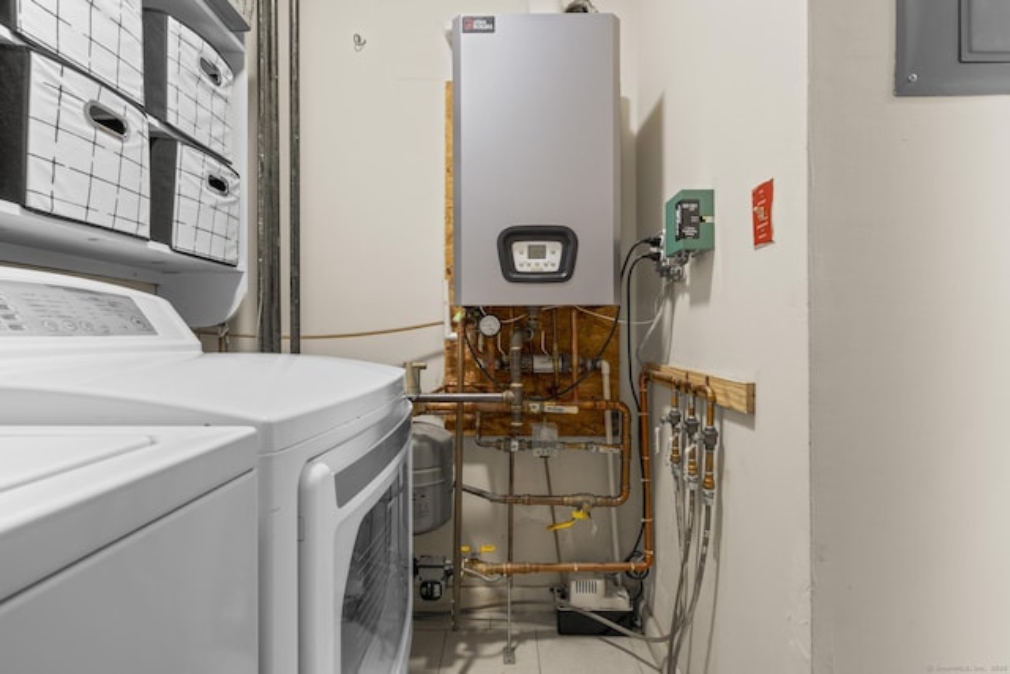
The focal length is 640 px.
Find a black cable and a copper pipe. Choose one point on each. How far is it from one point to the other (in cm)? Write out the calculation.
Black cable: at (633, 389), depth: about 173.9 cm
Copper pipe: at (458, 486), depth: about 166.0 cm
Offset in the image plane: about 53.4 cm
Depth offset = 173.9 - 166.0 = 7.9 cm
Distance = sqrt(offset in the image plane^2 + depth offset^2) = sqrt(53.4^2 + 7.9^2) = 54.0 cm
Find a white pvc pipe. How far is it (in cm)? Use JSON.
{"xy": [609, 456], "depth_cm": 173.7}
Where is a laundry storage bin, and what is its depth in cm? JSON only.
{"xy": [187, 82], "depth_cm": 130.5}
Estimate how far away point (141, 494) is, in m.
0.532
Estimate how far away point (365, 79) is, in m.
1.755
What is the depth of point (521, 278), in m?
1.511
